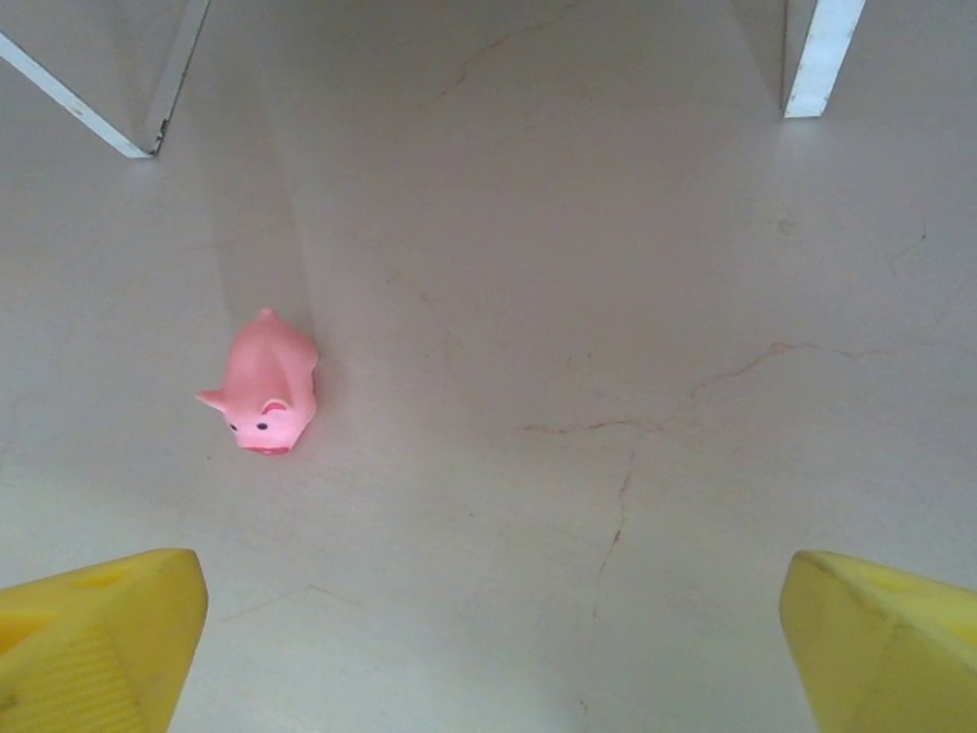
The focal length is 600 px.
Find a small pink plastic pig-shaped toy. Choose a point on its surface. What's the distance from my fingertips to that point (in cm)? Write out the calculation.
Where the fingertips would meet: at (494, 581), depth ≈ 9.4 cm
Small pink plastic pig-shaped toy: at (266, 397), depth ≈ 19.8 cm
Forward = object depth - fingertip depth = 19.8 - 9.4 = 10.4 cm
Right of the fingertips ≈ -7.4 cm
Down from the fingertips ≈ -2.3 cm
Straight-line distance = √(forward² + right² + down²) = √(10.4² + (-7.4)² + (-2.3)²) = 13.0 cm
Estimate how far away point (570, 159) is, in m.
0.223
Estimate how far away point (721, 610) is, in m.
0.168
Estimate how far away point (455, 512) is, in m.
0.196
